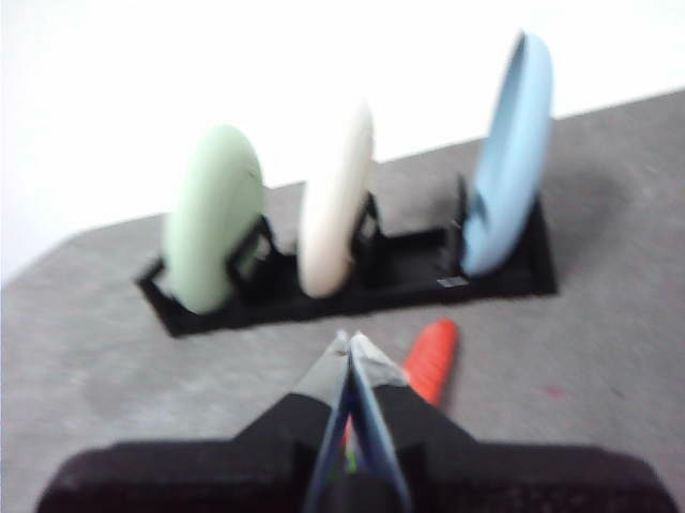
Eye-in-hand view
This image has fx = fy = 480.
distance from camera to the carrot at 434,358? Answer in centimetres. Return JSON. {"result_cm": 35.1}
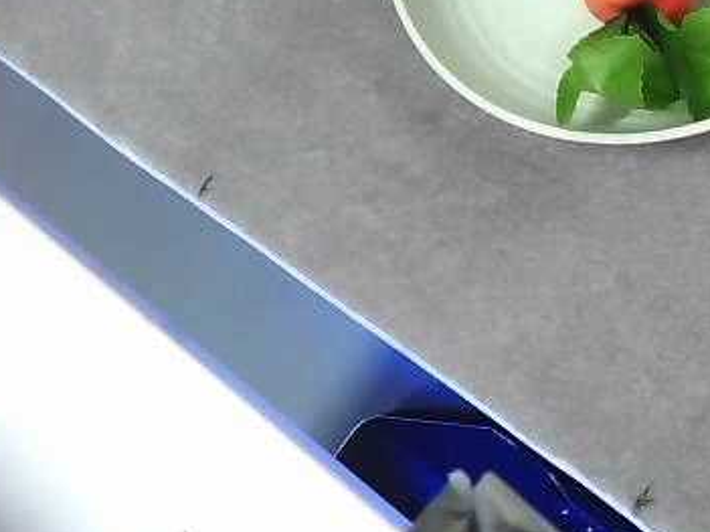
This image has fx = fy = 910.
distance from camera to the point at 429,47? Answer in centimetres. Return JSON. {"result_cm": 34.8}
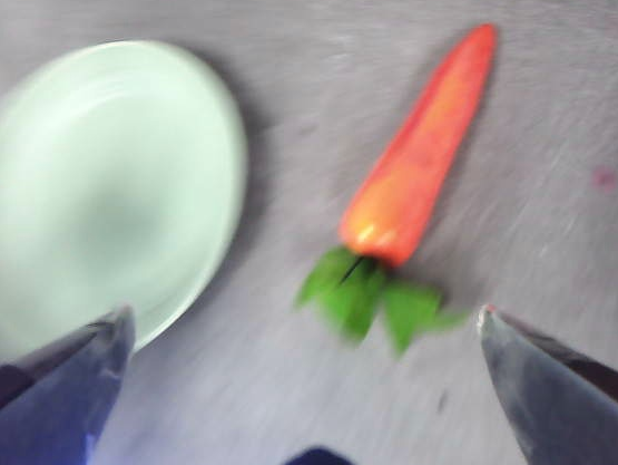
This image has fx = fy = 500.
distance from camera to the carrot at 424,152? Answer in centimetres. Return JSON. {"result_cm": 25.1}
